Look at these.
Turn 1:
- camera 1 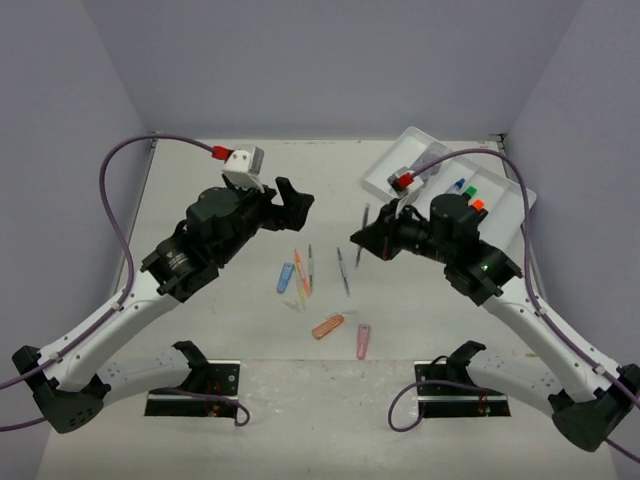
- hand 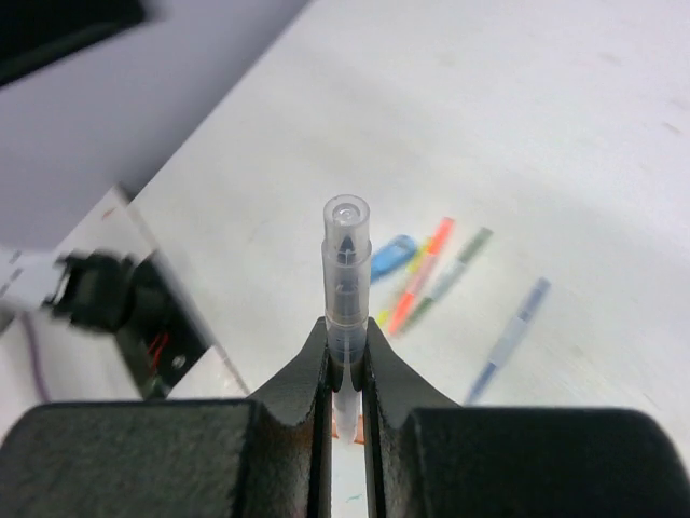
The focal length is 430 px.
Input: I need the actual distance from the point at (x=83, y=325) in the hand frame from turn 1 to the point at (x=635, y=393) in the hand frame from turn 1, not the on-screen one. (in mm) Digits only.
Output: 531
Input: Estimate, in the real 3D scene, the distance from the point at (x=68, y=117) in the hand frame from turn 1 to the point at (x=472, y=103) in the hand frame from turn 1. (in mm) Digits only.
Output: 575
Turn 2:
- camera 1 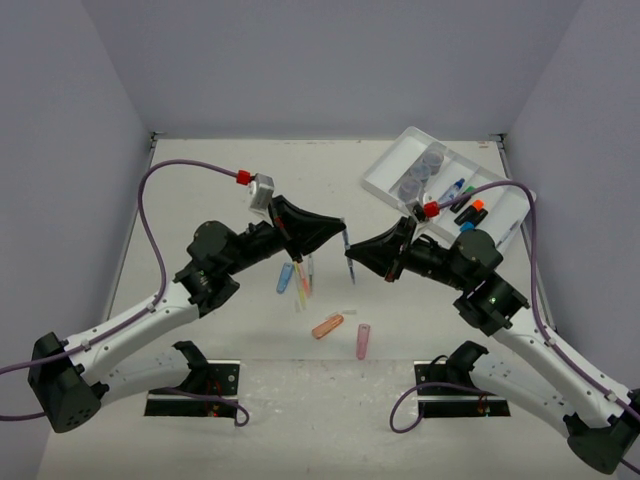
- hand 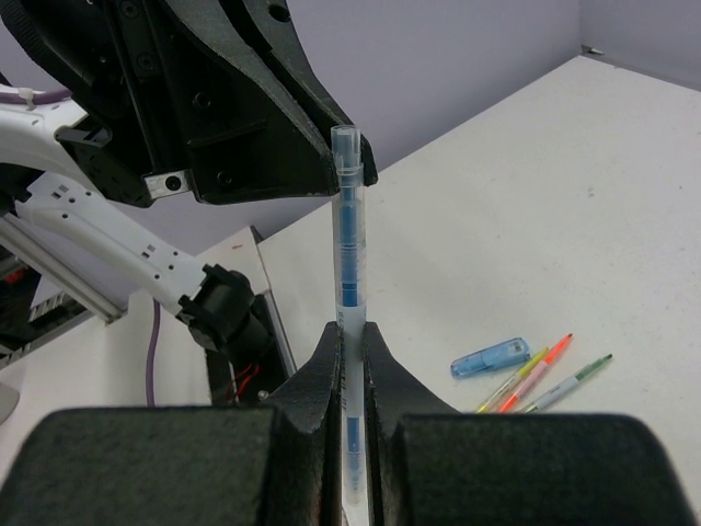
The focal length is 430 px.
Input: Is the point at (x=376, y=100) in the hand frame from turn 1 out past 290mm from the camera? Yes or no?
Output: Yes
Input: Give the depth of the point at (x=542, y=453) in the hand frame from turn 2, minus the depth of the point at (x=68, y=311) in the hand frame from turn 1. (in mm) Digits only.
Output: -410
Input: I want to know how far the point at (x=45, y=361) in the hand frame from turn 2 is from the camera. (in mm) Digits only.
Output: 785
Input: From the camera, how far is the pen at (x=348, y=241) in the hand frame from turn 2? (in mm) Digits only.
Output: 123
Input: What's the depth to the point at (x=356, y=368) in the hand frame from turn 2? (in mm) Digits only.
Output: 137
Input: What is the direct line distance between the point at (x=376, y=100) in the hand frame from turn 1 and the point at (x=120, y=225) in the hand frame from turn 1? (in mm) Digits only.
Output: 451
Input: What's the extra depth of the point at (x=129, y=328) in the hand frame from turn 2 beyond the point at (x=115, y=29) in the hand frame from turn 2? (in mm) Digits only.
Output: 600
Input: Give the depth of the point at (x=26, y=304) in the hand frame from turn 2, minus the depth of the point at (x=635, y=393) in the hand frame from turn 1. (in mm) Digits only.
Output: 1020
